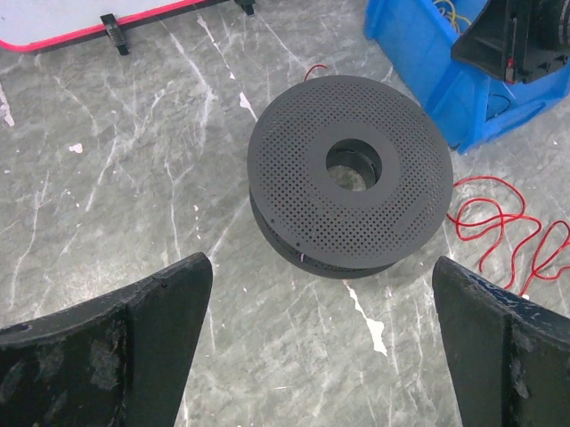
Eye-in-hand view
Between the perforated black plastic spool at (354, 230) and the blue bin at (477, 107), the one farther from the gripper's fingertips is the blue bin.
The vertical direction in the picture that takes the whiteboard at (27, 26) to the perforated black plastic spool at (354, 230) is down.
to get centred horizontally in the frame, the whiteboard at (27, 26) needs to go right.
